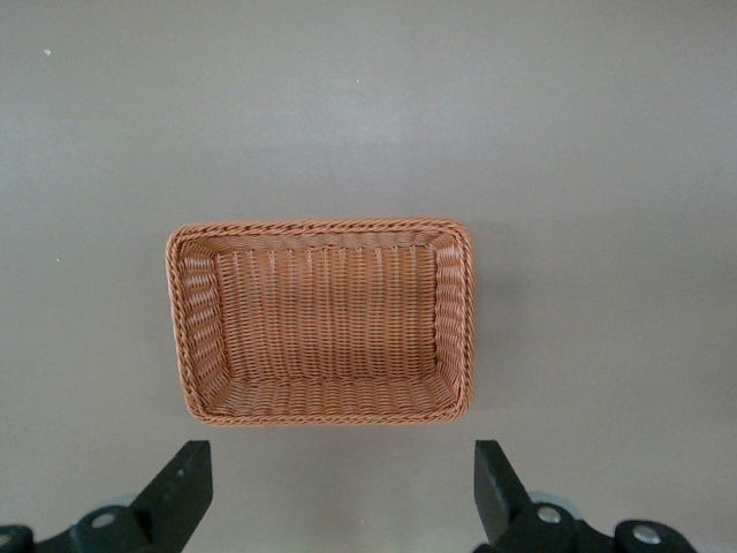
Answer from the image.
The estimated width of the brown basket at pixel [311, 322] is 9.2 inches.
The camera is separated from the brown basket at pixel [311, 322] by 22.1 inches.
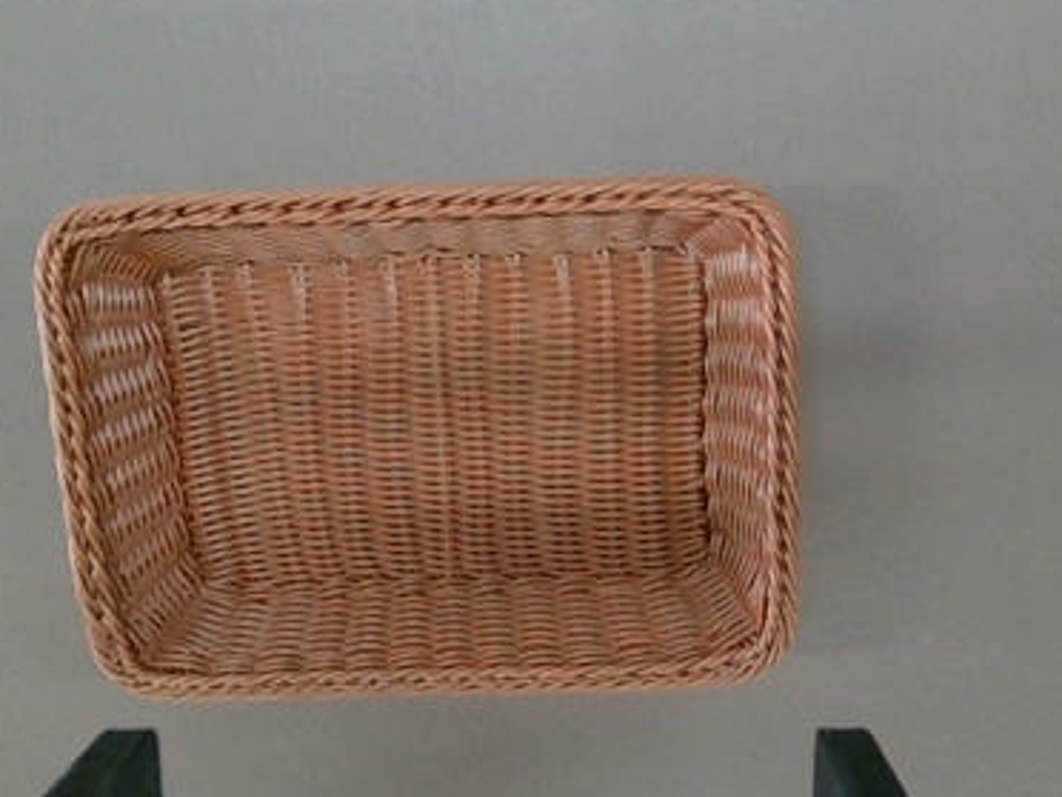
The camera is separated from the brown basket at pixel [395, 438] by 22.1 inches.
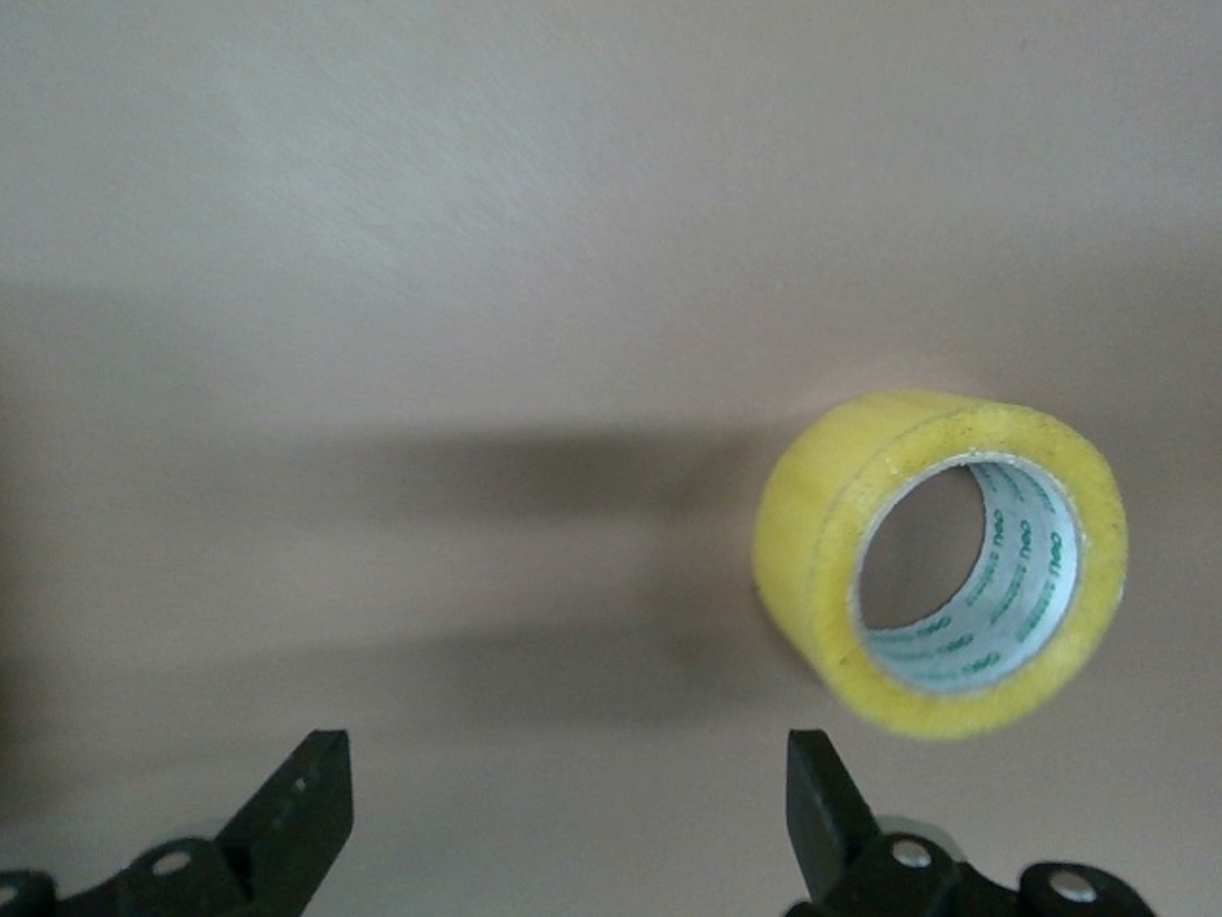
The camera is separated from the tape at pixel [957, 673] by 9.8 inches.
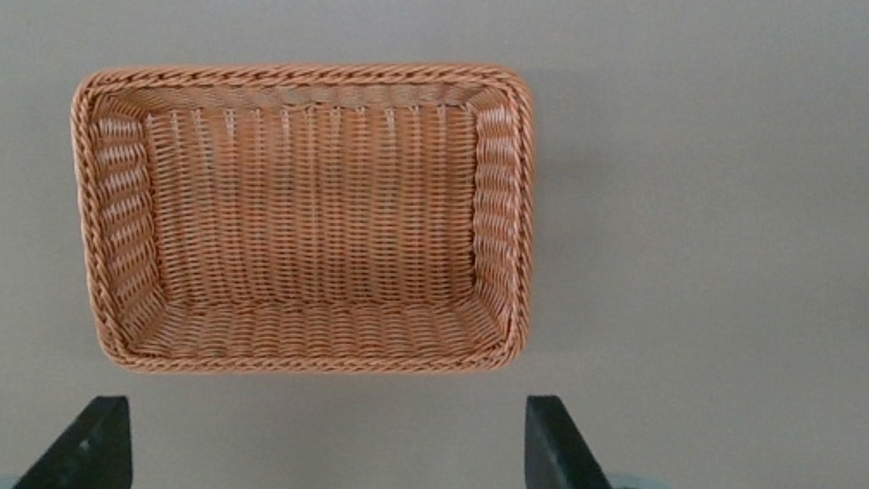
The camera is separated from the brown basket at pixel [287, 218] by 22.1 inches.
